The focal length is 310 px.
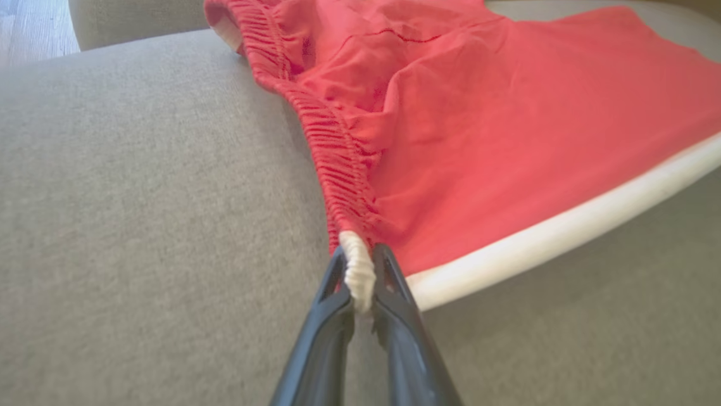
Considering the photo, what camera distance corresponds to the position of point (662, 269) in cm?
14.6

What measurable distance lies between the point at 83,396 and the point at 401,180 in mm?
137

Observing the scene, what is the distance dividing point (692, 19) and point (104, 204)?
681 millimetres

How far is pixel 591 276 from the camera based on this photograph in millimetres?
137

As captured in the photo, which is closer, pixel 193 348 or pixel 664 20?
pixel 193 348

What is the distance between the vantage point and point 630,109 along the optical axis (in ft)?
0.625

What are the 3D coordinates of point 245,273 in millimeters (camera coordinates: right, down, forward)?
(-44, 27, 116)

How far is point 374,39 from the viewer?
165mm

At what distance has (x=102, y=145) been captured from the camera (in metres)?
0.140

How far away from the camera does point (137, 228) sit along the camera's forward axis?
0.394 ft

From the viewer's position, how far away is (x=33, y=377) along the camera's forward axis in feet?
0.292

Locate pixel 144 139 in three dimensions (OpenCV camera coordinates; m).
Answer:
(-0.100, -0.029, 0.145)

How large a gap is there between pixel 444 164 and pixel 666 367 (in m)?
0.131

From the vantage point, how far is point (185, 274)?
113mm

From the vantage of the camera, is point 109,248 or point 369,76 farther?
point 369,76

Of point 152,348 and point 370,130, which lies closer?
point 152,348

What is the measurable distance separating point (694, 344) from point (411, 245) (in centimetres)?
14.2

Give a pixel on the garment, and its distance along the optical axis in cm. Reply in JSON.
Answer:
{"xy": [501, 131], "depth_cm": 17.0}
